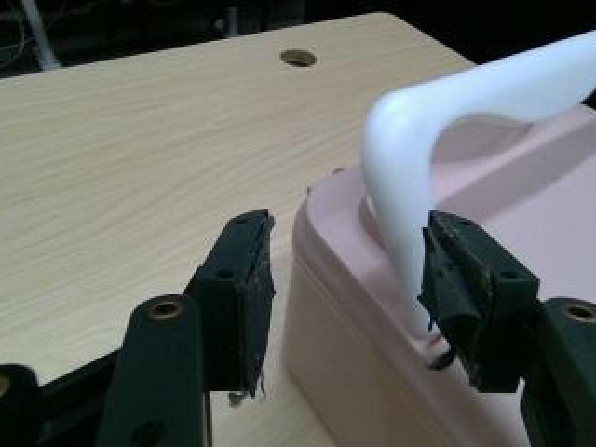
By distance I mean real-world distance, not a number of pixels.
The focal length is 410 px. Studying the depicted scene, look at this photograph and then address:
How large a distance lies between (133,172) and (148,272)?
114 millimetres

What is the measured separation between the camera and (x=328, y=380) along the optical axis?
20.8 cm

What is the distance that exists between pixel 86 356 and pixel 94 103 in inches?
11.24

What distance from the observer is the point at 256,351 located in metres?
0.087

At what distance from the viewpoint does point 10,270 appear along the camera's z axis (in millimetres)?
297

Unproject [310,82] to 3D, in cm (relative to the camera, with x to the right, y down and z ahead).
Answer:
(1.6, -17.8, 51.1)

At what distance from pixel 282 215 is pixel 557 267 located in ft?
0.784

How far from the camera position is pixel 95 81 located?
0.462m

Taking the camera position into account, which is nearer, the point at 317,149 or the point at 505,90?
the point at 505,90

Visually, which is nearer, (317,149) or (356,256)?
(356,256)

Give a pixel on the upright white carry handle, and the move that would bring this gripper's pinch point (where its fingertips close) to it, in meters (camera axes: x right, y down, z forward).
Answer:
(516, 103), offset (0.062, -0.049, 0.024)

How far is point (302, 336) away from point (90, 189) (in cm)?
24.6

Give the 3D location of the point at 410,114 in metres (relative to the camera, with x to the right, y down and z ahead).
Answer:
(0.027, -0.026, 0.096)

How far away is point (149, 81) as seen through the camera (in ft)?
1.559

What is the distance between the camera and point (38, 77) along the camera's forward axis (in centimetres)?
45.5

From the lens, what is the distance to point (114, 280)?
299 millimetres

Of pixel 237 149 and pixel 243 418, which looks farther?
pixel 237 149

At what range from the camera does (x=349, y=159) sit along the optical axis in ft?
1.379
